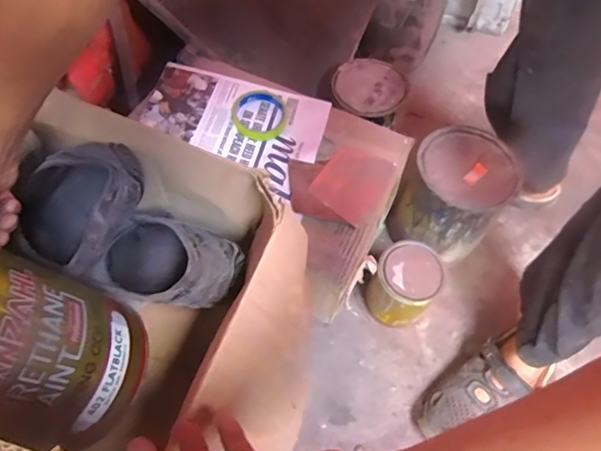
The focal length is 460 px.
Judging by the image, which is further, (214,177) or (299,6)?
(299,6)

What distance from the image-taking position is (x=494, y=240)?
0.88 metres

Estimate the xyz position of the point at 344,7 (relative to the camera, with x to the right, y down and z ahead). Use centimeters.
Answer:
(10.0, -49.4, 104.6)

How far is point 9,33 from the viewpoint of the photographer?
27.3 cm

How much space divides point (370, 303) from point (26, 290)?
0.50 m

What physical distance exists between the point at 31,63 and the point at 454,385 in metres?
0.67

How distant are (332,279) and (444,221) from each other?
0.681ft

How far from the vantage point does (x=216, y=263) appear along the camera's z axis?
1.530ft

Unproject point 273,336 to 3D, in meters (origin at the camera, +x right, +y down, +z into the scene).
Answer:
(-0.026, 0.106, 0.442)

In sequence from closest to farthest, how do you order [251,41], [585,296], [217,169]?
[217,169] → [585,296] → [251,41]

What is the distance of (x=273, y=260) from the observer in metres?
0.44

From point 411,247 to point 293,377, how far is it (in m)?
0.32

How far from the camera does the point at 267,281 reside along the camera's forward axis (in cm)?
43.1

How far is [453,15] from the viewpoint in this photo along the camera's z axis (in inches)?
50.11

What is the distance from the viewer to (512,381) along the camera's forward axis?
685mm

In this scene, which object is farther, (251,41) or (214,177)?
(251,41)

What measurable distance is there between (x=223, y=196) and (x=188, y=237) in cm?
6.5

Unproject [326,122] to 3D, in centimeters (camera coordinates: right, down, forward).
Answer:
(4.2, -16.9, 75.7)

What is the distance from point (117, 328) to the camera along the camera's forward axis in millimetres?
483

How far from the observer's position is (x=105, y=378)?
0.45 meters

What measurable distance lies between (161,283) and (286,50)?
585mm

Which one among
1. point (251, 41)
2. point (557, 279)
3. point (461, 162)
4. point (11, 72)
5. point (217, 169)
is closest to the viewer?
point (11, 72)

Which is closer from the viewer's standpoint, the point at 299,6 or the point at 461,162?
the point at 461,162
